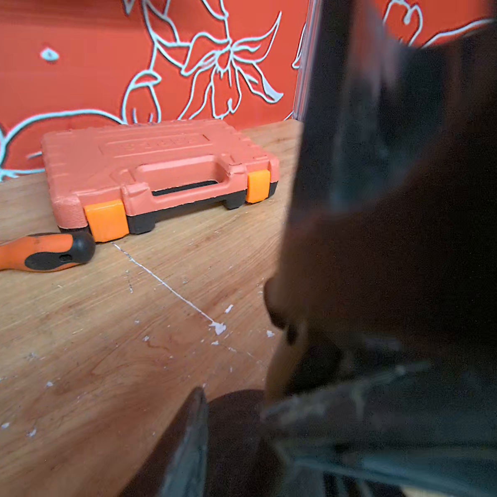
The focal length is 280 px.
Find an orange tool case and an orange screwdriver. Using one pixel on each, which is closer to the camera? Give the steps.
Orange tool case: pixel (121, 173), depth ≈ 30.6 cm
Orange screwdriver: pixel (42, 252), depth ≈ 24.5 cm
Depths: 24.5 < 30.6
Closer: orange screwdriver
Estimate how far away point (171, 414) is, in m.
0.183
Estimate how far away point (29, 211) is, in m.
0.331
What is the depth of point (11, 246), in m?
0.247
